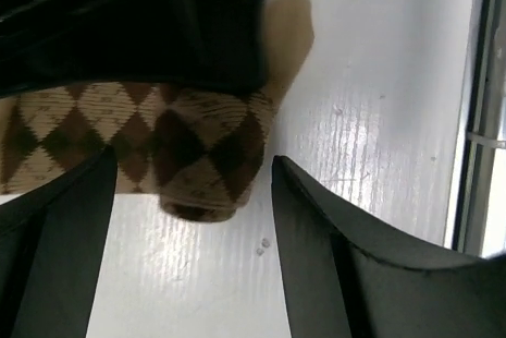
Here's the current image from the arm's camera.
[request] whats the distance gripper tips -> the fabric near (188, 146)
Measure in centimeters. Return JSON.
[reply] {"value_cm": 1.4}
